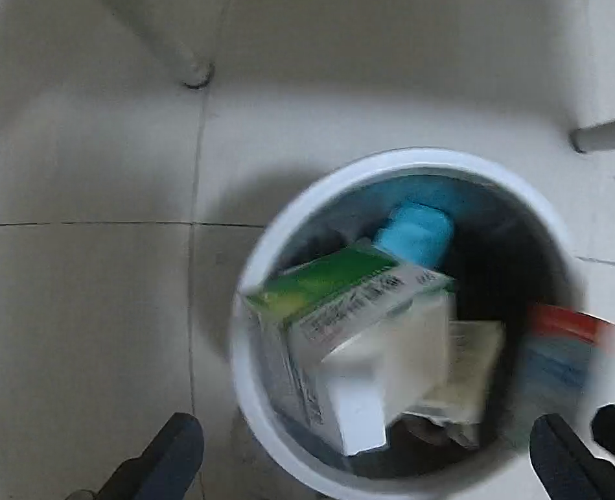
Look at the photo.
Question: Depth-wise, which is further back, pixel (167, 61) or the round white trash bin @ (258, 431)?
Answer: Pixel (167, 61) is further.

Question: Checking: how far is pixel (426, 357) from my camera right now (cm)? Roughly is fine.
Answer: Maybe 20 centimeters.

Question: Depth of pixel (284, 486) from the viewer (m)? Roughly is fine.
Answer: Maybe 0.50 meters.

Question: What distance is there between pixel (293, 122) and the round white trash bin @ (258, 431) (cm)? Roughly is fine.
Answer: Around 37 centimeters.

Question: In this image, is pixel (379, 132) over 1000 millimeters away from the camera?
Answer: no

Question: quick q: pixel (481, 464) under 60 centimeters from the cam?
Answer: yes

